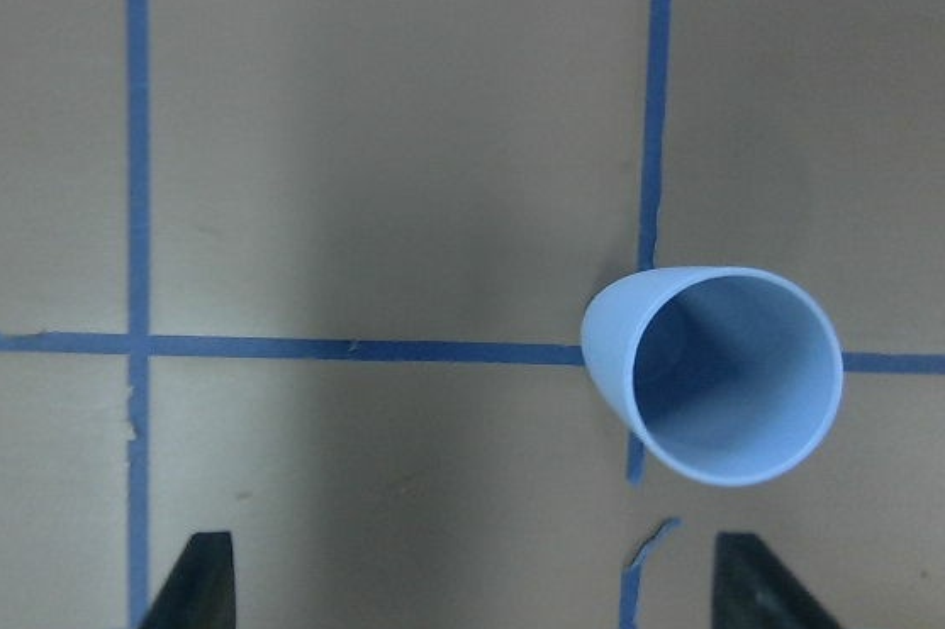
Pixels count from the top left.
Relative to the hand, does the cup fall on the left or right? Aligning the TCP with the cup requires a shift to the right.
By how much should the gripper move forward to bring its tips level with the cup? Measured along the approach axis, the fingertips are short of the cup by 7.9 inches.
